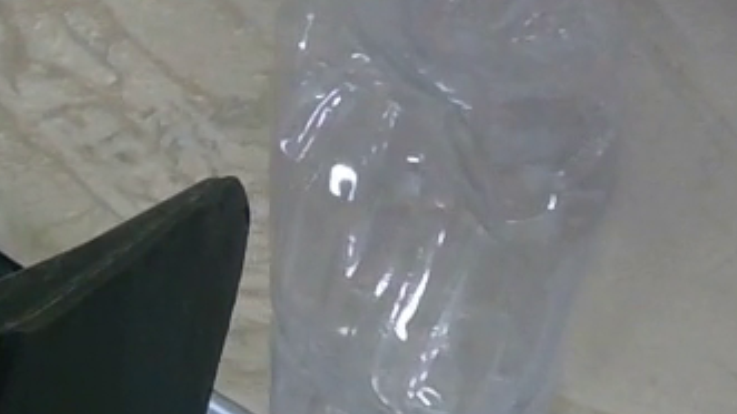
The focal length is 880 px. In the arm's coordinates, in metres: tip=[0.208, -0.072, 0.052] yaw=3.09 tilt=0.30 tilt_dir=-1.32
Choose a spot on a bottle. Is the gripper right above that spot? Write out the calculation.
Bottle: pixel (444, 139)
Where the gripper would land: (516, 58)
Gap right in the image ≈ -0.017 m
Gap up in the image ≈ -0.021 m
Image right, in the arm's axes = (cos(yaw), sin(yaw)) = (cos(3.09), sin(3.09)) = (-0.999, 0.052)
Image up, in the arm's axes = (-sin(yaw), cos(yaw)) = (-0.052, -0.999)
Move = gap right · image right + gap up · image up = -0.017 · (-0.999, 0.052) + (-0.021) · (-0.052, -0.999) = (0.018, 0.020) m
New position = tip + move = (0.208, -0.072) + (0.018, 0.020) = (0.226, -0.052) m
Distance to move = √(0.018² + 0.020²) = 0.027 m
Lined up (within 0.02 m)? 0.027 ≥ 0.02, so no
